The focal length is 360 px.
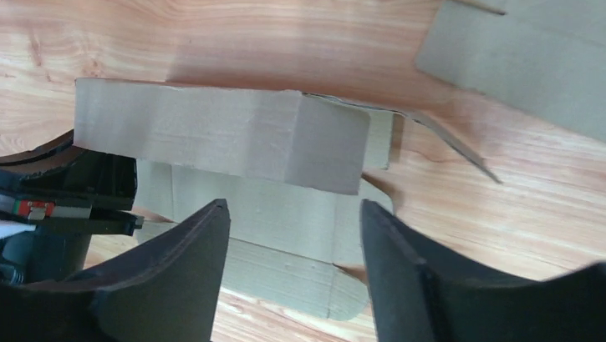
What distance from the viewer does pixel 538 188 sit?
0.238 meters

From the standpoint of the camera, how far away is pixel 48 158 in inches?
9.10

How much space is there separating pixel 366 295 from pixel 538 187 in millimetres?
155

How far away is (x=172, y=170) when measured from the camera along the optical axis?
352 mm

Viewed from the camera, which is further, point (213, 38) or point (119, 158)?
point (213, 38)

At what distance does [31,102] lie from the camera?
40.9 centimetres

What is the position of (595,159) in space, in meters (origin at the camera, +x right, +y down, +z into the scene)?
(0.180, -0.007, 0.223)

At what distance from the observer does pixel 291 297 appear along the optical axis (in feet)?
1.105

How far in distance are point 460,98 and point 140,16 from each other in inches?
11.13

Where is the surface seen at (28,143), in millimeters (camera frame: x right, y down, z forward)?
(-341, -34, 431)

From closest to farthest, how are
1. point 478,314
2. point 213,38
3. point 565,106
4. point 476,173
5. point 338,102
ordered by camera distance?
point 478,314 < point 338,102 < point 565,106 < point 476,173 < point 213,38

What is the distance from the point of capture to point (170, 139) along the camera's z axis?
21.3cm

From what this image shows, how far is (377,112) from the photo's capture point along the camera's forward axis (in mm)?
263

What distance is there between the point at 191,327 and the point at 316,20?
231 millimetres

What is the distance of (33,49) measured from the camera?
386 mm

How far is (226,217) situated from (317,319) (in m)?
0.228

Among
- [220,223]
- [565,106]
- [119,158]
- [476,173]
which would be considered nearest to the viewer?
[220,223]

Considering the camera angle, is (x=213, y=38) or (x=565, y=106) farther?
(x=213, y=38)

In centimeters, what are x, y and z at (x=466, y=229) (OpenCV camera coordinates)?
(11.8, 4.3, 26.2)

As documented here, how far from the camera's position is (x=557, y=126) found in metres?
0.225

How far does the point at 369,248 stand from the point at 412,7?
0.184 meters

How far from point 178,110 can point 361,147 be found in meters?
0.110
